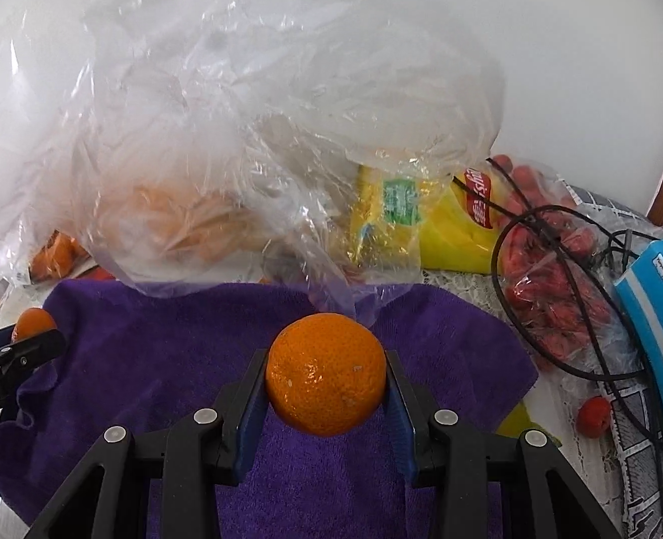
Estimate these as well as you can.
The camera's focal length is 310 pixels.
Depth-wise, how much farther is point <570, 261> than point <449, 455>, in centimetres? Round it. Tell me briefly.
Point <570, 261> is 11 cm farther back.

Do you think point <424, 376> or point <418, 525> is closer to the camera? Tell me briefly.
That would be point <418, 525>.

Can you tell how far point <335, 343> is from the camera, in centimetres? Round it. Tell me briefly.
I'd say 10 cm.

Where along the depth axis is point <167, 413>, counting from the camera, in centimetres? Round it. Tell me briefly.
That's 16 cm.

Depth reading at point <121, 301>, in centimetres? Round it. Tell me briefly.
Approximately 21 cm.

